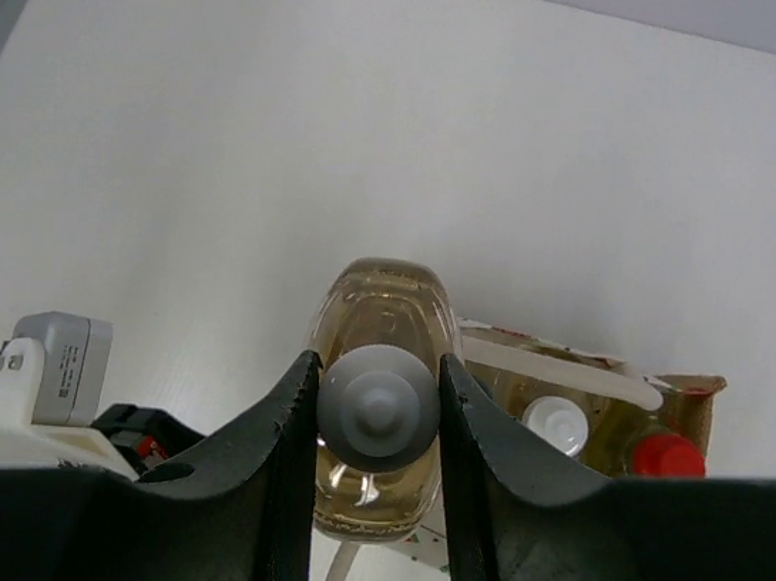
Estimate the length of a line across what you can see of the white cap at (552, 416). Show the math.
Real span ≈ 3.1 cm
Edge pixels: (533, 403), (586, 440)
Span in pixels = √((586 − 533)² + (440 − 403)²) = 65 px
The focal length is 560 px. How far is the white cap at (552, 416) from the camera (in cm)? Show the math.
Distance = focal length × real span / span in pixels = 560 × 3.1 / 65 = 26.7 cm
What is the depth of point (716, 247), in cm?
48.2
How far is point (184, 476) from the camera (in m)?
0.071
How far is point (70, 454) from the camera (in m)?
0.201
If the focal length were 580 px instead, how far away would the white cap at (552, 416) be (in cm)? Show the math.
Distance = focal length × real span / span in pixels = 580 × 3.1 / 65 = 27.7 cm
